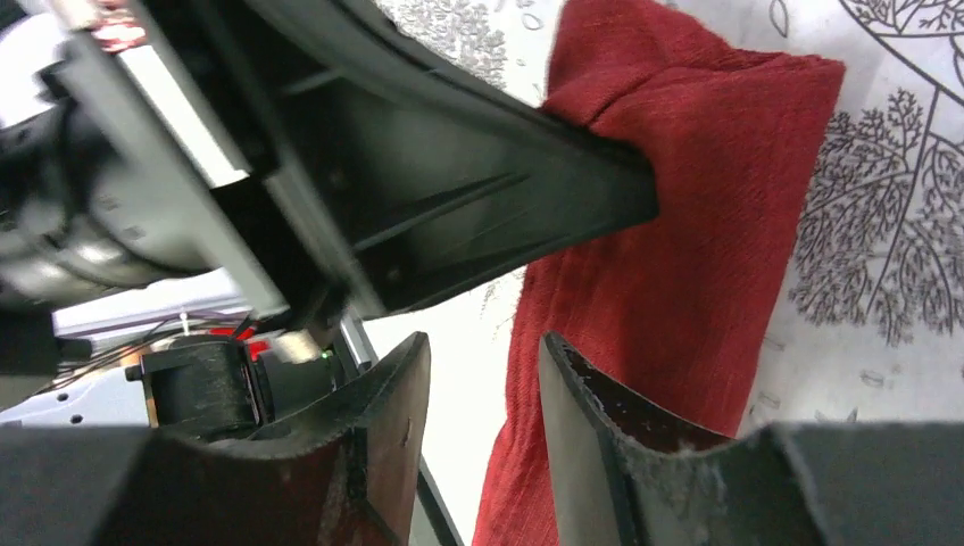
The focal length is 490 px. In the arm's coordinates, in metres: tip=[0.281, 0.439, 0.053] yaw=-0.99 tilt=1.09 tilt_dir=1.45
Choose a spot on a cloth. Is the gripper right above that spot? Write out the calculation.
Cloth: at (657, 296)
Where the gripper would land: (590, 311)
Error right in the image ≈ 0.040 m
Error up in the image ≈ 0.018 m
Image right, in the arm's axes = (cos(yaw), sin(yaw)) = (cos(-0.99), sin(-0.99)) = (0.549, -0.836)
Image up, in the arm's axes = (-sin(yaw), cos(yaw)) = (0.836, 0.549)
Move = error right × image right + error up × image up = 0.040 × (0.549, -0.836) + 0.018 × (0.836, 0.549) = (0.037, -0.024) m
Target = tip + move = (0.281, 0.439) + (0.037, -0.024) = (0.318, 0.415) m
Length of the move = √(0.037² + (-0.024)²) = 0.044 m
Lined up (within 0.02 m)? 0.044 ≥ 0.02, so no
